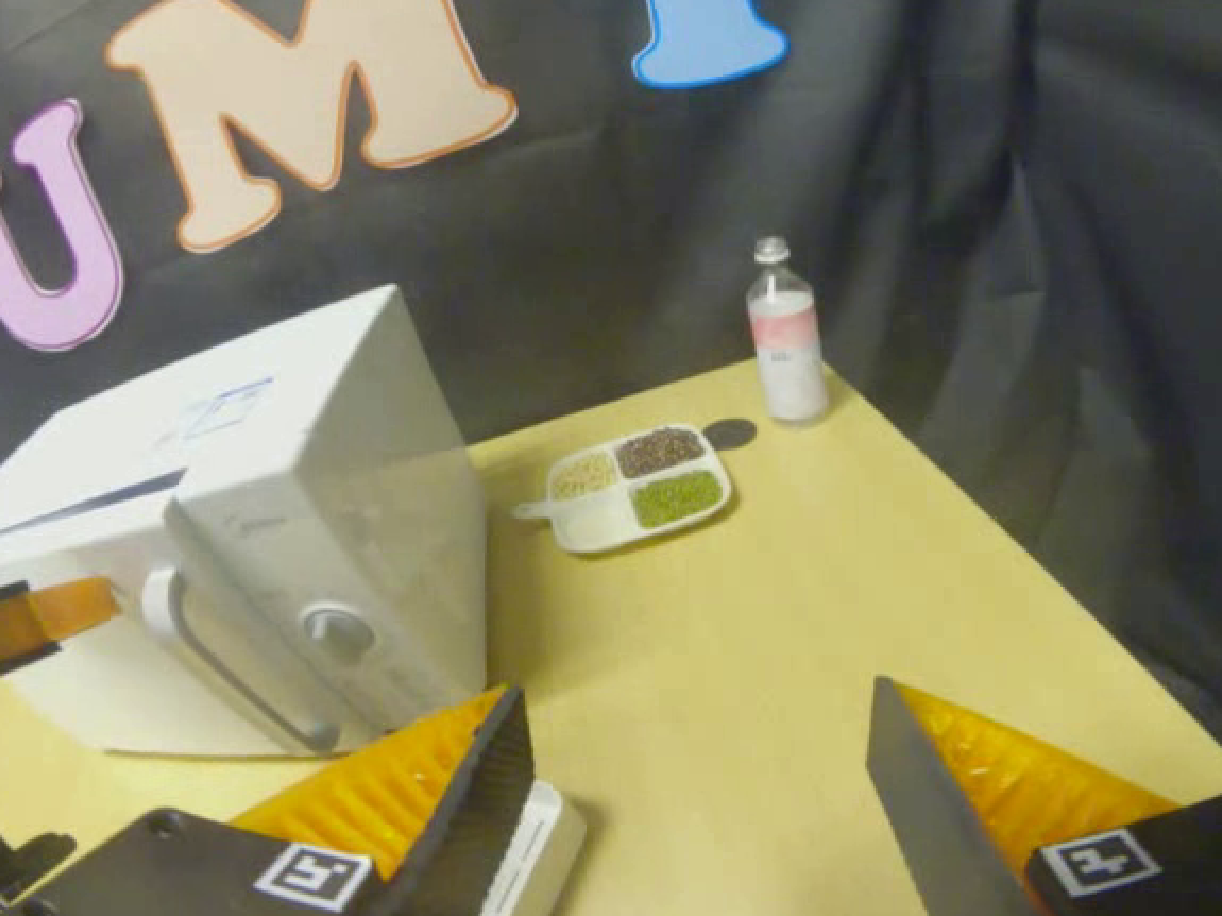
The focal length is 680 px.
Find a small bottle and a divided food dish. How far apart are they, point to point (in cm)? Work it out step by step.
Small bottle: at (787, 338), depth ≈ 60.3 cm
Divided food dish: at (630, 483), depth ≈ 61.1 cm
Offset in the image plane ≈ 20.3 cm
Depth offset = 61.1 - 60.3 = 0.8 cm
Straight-line distance = sqrt(offset in the image plane^2 + depth offset^2) = sqrt(20.3^2 + 0.8^2) = 20.3 cm
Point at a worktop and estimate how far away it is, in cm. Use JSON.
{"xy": [774, 700], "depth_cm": 38.1}
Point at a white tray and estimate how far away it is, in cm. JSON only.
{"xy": [523, 887], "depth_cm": 24.6}
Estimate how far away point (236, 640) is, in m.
0.30
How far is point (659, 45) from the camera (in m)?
0.57
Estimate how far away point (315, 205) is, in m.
0.56
